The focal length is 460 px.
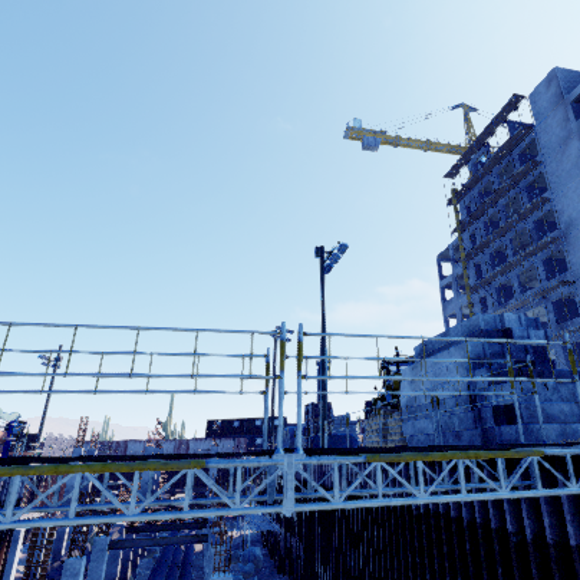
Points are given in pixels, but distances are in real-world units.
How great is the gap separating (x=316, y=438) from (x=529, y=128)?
35.4m

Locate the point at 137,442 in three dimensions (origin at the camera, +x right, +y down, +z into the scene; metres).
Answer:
(-20.22, 20.12, 68.89)

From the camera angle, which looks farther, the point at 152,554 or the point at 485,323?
the point at 152,554

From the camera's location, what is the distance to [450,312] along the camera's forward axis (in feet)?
190

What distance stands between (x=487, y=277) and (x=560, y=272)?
7.39 m

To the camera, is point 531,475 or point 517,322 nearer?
point 531,475

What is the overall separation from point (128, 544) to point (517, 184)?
42.7 metres

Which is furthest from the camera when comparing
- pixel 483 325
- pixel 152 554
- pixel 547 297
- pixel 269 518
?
pixel 152 554

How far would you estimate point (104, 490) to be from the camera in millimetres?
4880

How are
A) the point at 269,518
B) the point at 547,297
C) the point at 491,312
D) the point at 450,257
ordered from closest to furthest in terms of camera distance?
1. the point at 269,518
2. the point at 547,297
3. the point at 491,312
4. the point at 450,257

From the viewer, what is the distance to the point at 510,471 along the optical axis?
25.7 feet

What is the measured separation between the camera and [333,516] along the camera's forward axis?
18.6 m

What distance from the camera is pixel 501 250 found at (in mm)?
49628

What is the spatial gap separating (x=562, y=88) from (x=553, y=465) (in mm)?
43048

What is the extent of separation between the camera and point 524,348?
10887 millimetres

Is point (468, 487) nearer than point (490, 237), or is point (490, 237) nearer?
point (468, 487)

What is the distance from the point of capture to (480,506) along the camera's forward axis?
8.65 meters

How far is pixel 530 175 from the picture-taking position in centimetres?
4204

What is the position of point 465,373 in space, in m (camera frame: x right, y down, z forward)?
(4.08, 1.87, 10.46)

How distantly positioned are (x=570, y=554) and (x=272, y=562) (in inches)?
1179

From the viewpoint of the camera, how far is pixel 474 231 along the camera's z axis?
52691 mm

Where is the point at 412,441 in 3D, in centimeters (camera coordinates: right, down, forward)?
(354, 417, 1326)

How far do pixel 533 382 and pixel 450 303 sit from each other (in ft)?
174
